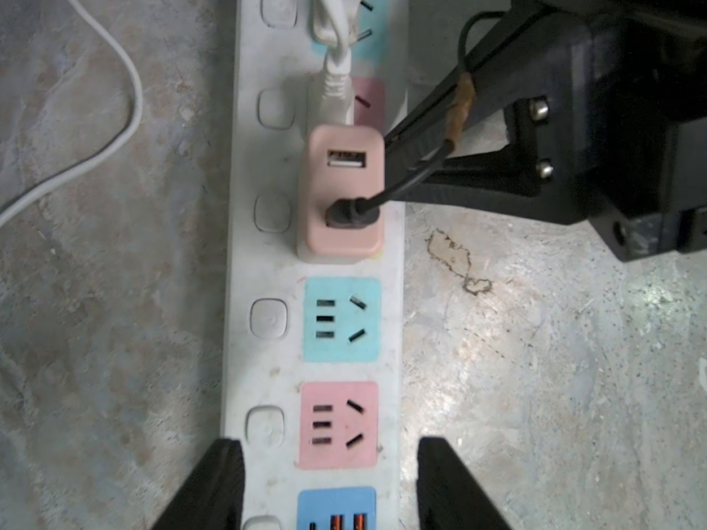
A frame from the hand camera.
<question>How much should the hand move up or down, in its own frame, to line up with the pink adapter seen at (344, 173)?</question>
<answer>up: 51 mm</answer>
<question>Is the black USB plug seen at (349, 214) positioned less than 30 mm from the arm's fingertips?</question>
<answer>no</answer>
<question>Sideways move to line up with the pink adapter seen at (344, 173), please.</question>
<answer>right: 4 mm</answer>
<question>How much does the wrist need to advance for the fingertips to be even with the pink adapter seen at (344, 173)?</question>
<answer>52 mm</answer>
